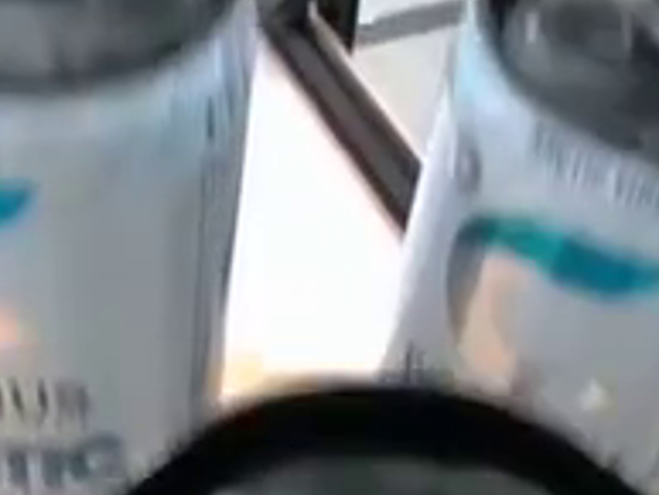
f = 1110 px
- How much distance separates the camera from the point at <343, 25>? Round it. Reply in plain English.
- Close to 26 inches.
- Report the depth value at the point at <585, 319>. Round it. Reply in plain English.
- 6 inches from the camera.
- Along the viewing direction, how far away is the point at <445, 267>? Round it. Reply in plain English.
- 6 inches or so.
